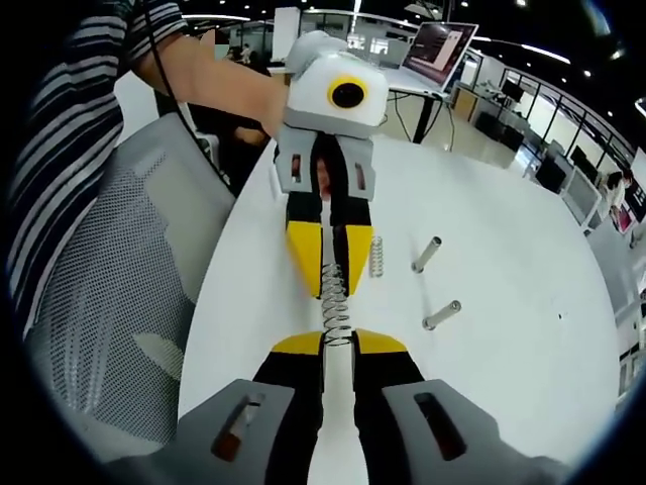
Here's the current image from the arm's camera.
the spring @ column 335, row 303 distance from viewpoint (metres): 0.125
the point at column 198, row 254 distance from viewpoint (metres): 0.241
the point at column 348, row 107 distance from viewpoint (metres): 0.133
